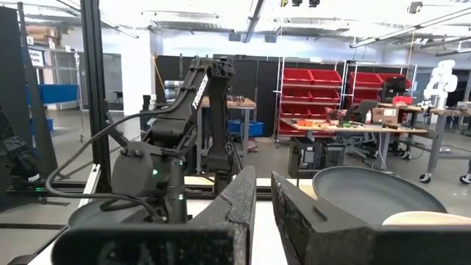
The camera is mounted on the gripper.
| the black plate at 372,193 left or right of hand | right |
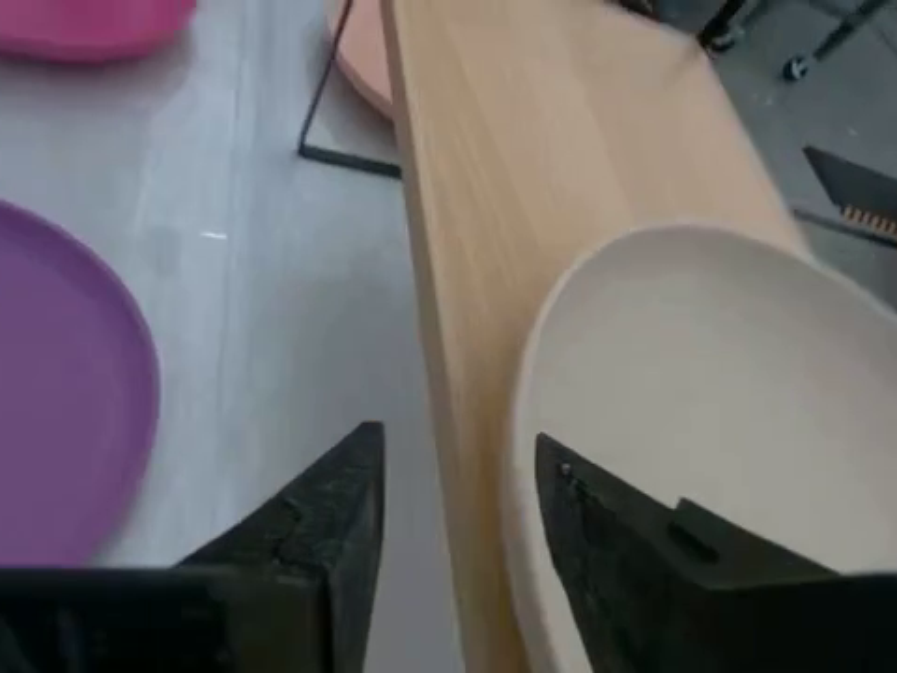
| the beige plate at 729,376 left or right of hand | right |
